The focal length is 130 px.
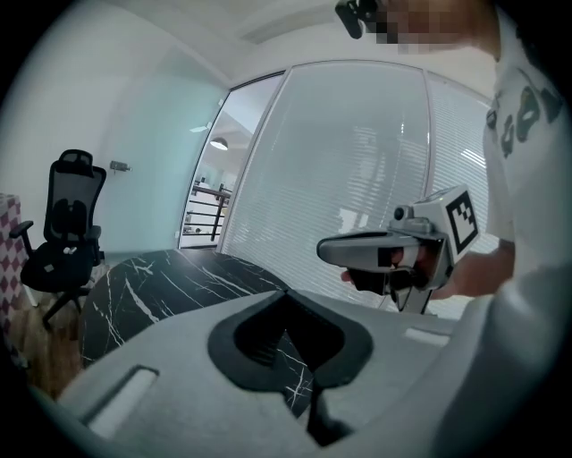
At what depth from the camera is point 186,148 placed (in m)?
1.287

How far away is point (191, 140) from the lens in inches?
51.20

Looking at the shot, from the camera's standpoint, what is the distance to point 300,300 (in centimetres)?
9.0

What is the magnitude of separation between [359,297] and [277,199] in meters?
0.723

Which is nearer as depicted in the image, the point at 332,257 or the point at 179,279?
the point at 332,257

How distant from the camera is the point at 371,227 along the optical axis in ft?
1.926

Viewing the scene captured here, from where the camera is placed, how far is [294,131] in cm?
80.6

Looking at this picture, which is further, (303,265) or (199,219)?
(199,219)

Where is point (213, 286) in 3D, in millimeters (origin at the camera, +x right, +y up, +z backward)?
(-290, -249, -487)

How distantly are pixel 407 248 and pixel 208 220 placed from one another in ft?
8.449

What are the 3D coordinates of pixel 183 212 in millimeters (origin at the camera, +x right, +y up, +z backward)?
(-1370, 181, -1591)

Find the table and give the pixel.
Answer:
(161, 277)

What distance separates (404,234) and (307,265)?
2.070 feet

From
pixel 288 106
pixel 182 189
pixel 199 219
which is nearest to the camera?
pixel 288 106

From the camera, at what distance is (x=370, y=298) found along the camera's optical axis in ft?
1.832

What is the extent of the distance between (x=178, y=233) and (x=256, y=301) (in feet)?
6.967

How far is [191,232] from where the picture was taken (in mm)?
2002

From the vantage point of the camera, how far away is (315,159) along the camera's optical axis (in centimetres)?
73.1
